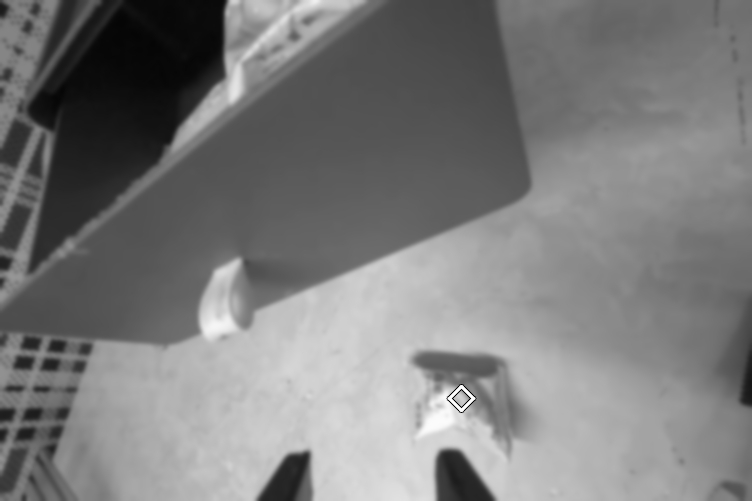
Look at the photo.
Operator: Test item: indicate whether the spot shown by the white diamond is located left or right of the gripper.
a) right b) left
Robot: a
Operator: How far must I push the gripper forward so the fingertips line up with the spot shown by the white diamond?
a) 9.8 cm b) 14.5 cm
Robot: a
